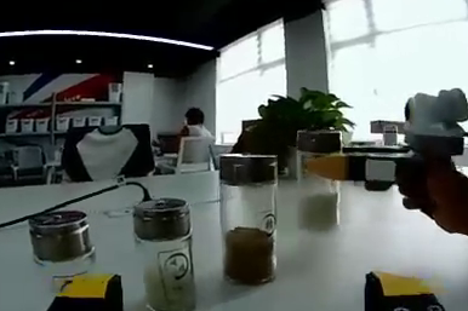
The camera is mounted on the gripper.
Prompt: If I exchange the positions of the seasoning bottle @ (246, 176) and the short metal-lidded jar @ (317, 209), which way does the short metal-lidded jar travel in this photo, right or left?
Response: Left.

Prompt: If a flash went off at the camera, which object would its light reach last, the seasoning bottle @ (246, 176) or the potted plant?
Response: The potted plant.

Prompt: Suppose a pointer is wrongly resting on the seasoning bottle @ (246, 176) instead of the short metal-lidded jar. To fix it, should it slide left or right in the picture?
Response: Right.

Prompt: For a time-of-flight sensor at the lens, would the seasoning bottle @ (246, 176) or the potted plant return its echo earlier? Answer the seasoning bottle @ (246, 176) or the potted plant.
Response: The seasoning bottle.

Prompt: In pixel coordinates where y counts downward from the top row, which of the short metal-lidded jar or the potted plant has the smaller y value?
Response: The potted plant.

